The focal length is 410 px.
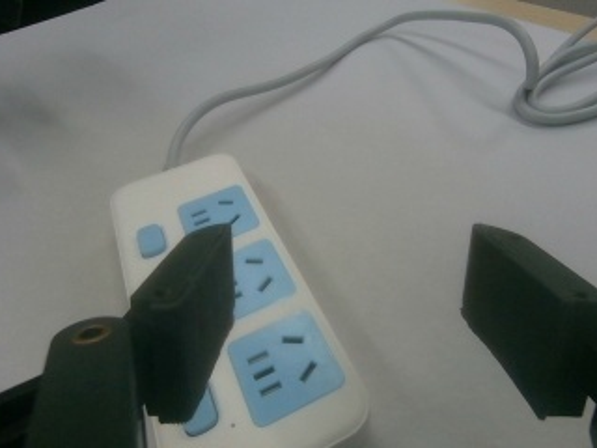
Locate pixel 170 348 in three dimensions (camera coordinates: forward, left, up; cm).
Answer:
(6.8, 2.1, -2.0)

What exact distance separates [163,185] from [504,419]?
0.627 feet

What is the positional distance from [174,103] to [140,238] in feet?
0.568

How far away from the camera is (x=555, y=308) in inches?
2.64

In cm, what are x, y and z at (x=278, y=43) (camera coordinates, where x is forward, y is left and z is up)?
(38.3, 1.8, 17.0)

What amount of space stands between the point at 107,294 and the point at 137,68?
0.248m

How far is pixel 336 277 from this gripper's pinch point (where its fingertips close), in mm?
95

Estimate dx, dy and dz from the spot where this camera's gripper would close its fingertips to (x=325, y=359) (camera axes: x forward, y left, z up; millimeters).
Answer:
(34, 3, -42)

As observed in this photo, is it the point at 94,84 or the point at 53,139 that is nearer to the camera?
the point at 53,139

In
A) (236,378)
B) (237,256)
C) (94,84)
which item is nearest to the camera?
(236,378)

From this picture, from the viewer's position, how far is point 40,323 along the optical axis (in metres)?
0.203

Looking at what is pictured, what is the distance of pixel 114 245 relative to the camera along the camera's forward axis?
0.233 meters

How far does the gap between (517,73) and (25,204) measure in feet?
1.204

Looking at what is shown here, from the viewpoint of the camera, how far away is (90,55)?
402 millimetres

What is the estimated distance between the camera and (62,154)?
0.298 metres

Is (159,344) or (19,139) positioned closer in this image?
(159,344)

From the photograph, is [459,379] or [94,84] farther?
[94,84]

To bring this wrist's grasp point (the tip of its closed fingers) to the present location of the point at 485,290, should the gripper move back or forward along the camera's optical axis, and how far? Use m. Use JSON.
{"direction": "back", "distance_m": 0.025}

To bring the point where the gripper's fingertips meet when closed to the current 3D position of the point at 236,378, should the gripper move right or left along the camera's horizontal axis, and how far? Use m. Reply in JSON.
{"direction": "left", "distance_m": 0.036}

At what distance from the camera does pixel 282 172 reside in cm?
26.1

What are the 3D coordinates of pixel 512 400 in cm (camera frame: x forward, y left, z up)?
(15.7, -8.5, -7.0)

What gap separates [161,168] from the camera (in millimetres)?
276

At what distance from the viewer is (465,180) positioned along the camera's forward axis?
24.1cm

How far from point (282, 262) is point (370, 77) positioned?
0.701 ft

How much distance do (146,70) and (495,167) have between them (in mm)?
306

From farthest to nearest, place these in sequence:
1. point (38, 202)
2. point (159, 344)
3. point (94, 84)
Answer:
point (94, 84) → point (38, 202) → point (159, 344)

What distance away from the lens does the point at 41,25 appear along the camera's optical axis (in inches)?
18.21
